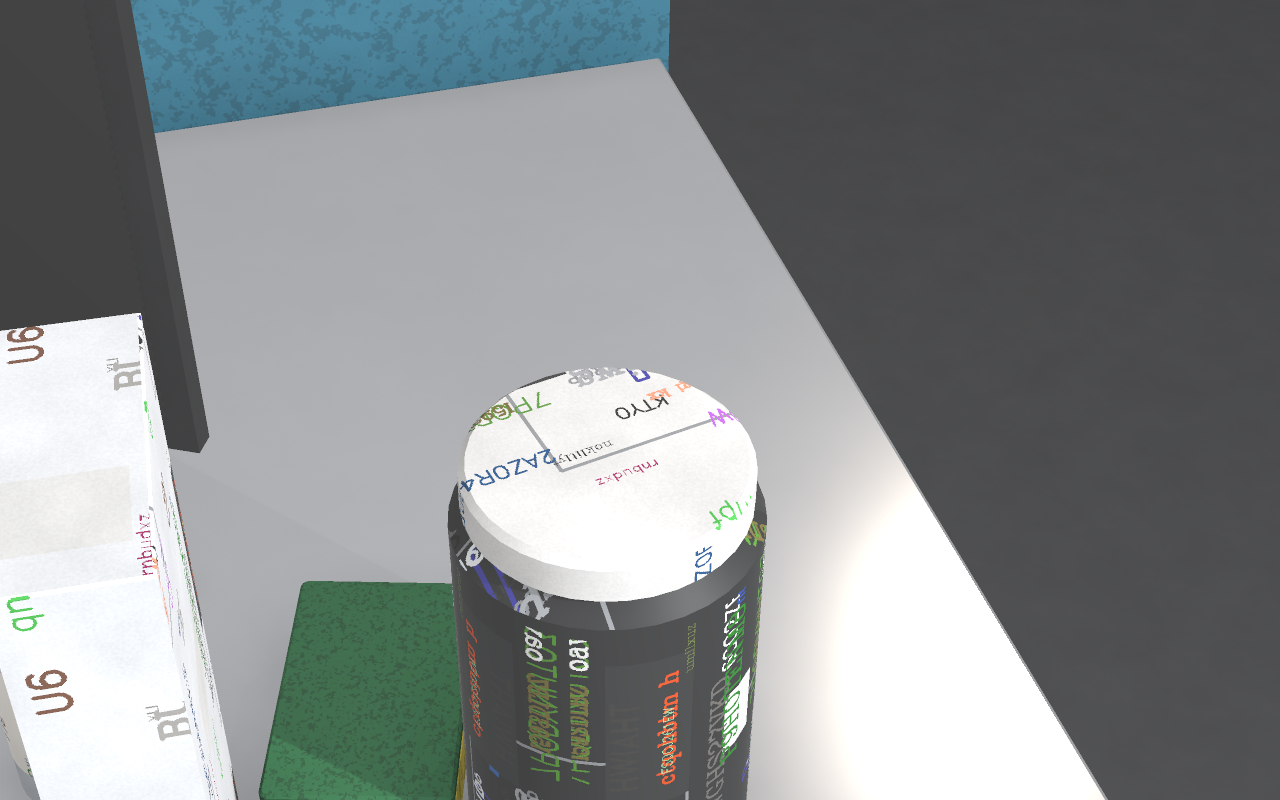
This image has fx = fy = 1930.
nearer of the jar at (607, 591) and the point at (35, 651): the point at (35, 651)
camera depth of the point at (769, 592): 69 cm
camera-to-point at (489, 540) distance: 50 cm
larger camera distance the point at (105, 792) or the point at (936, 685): the point at (936, 685)
